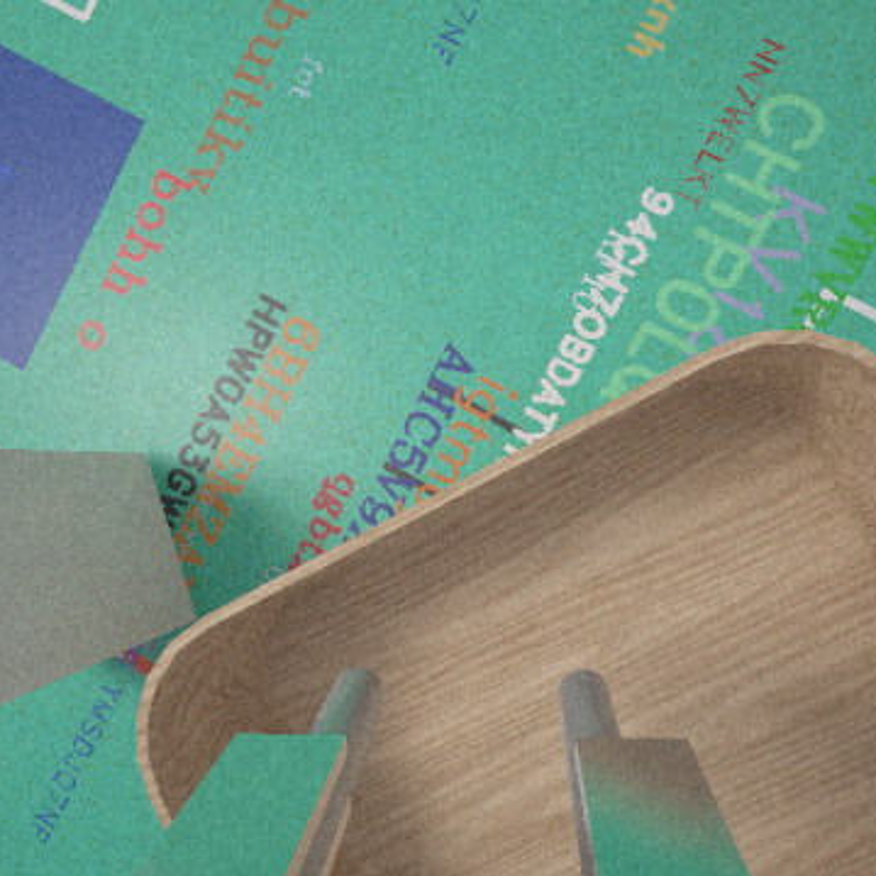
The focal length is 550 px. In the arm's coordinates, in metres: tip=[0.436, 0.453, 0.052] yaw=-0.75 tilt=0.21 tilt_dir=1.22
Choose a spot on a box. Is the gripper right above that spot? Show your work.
Box: at (13, 574)
Going straight down, the gripper lands at: (504, 604)
Gap right in the picture ≈ -0.146 m
Gap up in the picture ≈ 0.022 m
Picture right, in the arm's axes = (cos(yaw), sin(yaw)) = (cos(-0.75), sin(-0.75)) = (0.732, -0.682)
Picture up, in the arm's axes = (-sin(yaw), cos(yaw)) = (0.682, 0.732)
Move = gap right × picture right + gap up × picture up = -0.146 × (0.732, -0.682) + 0.022 × (0.682, 0.732) = (-0.092, 0.116) m
Goal = tip + move = (0.436, 0.453) + (-0.092, 0.116) = (0.344, 0.569) m
Length of the move = √((-0.092)² + 0.116²) = 0.148 m
Lined up (within 0.02 m)? 0.148 ≥ 0.02, so no
